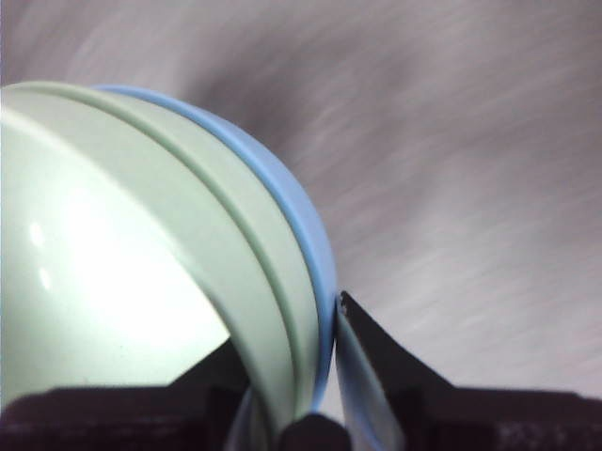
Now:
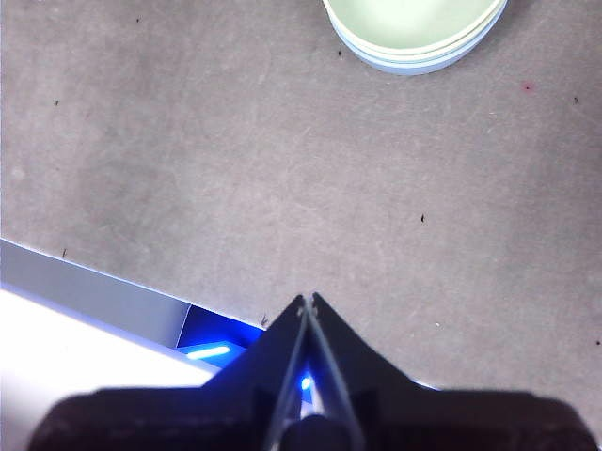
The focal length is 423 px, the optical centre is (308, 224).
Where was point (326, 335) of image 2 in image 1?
on the gripper
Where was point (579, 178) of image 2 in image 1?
out of view
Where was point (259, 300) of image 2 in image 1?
out of view
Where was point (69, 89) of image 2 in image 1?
out of view
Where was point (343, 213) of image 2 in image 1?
out of view
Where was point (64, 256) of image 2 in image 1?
out of view
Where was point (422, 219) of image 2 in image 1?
out of view
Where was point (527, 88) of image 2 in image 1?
out of view
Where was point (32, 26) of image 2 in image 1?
out of view
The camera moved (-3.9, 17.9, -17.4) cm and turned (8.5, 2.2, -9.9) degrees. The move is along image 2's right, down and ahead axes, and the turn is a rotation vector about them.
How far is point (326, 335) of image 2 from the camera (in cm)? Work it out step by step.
Match in image 1: it moves with the camera, so can't triangulate
Estimated depth ≈ 10.1 cm
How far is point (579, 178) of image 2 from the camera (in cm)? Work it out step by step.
Match in image 1: out of view, so can't triangulate
Estimated depth ≈ 32.9 cm
